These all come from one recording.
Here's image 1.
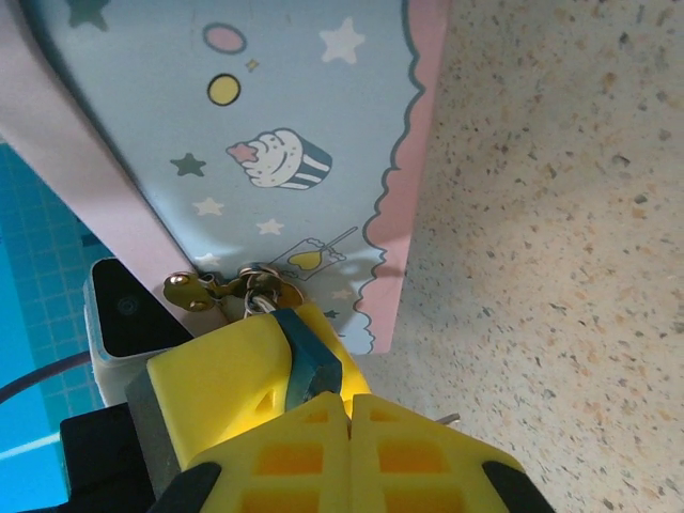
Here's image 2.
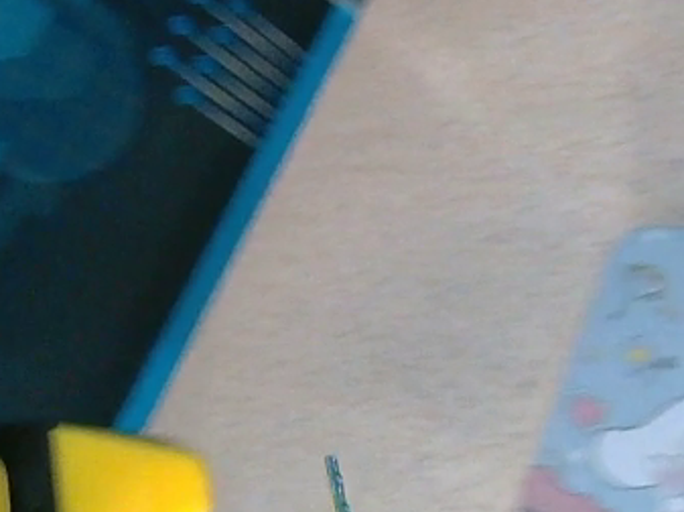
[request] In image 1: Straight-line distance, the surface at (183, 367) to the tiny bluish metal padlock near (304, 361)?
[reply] Roughly 32 mm.
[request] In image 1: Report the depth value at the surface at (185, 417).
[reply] Roughly 98 mm.
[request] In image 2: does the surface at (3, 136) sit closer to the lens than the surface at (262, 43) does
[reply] Yes.
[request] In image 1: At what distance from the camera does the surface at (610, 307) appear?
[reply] Roughly 115 mm.
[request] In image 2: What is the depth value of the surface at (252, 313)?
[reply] Roughly 677 mm.
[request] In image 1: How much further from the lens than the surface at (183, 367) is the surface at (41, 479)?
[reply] Roughly 522 mm.
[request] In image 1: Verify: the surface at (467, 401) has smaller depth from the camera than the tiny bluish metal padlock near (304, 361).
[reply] No.
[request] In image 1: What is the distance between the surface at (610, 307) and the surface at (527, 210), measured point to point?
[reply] Roughly 39 mm.
